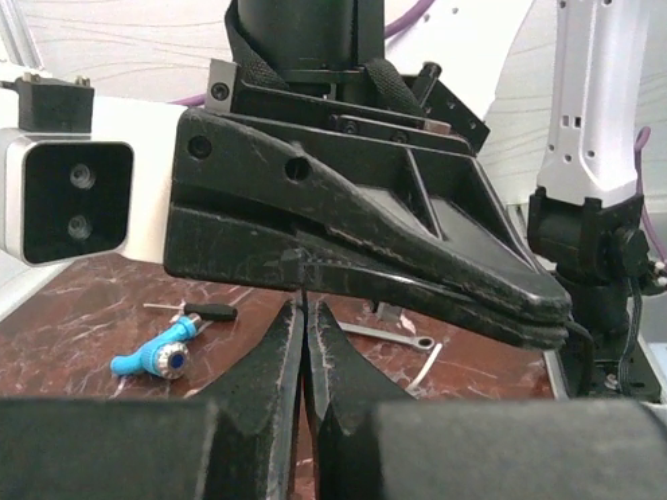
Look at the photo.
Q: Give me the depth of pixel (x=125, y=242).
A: ~187mm.
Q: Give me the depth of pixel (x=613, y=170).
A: ~409mm.
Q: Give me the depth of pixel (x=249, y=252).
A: ~164mm.
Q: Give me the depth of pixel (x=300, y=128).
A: ~169mm.
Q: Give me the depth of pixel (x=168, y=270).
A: ~174mm.
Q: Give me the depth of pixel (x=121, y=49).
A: ~782mm.
